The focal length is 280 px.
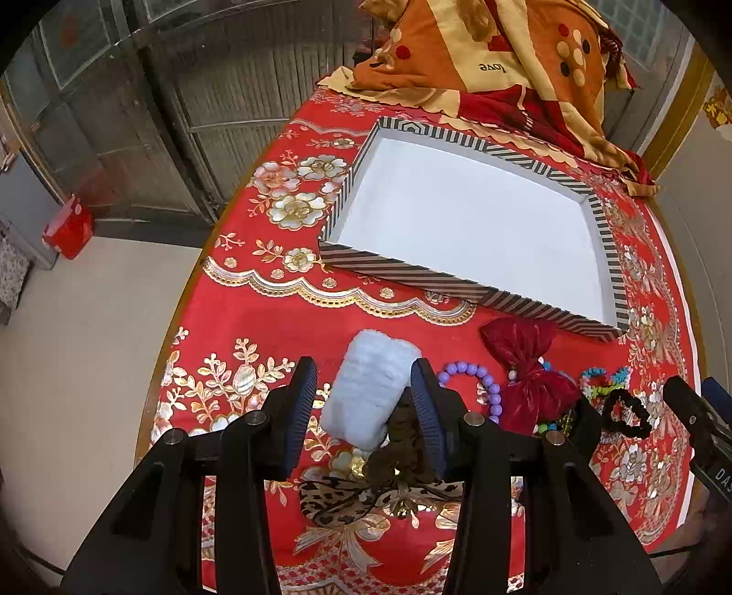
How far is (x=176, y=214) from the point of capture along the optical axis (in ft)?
4.046

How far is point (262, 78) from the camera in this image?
0.616 metres

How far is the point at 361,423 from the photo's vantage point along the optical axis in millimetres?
170

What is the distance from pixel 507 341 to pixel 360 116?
38.9cm

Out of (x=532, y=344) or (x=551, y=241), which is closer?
(x=532, y=344)

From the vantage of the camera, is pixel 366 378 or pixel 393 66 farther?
pixel 393 66

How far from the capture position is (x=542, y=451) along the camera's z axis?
0.061 meters

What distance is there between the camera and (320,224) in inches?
11.04

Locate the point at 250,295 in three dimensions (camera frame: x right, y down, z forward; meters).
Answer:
(-0.102, -0.004, 0.244)

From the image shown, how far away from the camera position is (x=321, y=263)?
260 millimetres

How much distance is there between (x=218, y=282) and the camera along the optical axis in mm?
241

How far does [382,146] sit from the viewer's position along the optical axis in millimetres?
337

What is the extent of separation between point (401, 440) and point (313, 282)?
0.504 ft

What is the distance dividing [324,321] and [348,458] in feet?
0.373

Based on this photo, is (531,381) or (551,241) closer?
(531,381)

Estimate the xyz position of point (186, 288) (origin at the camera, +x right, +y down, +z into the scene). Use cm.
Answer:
(-17.4, -1.1, 24.0)

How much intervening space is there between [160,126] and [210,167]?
31.1 cm
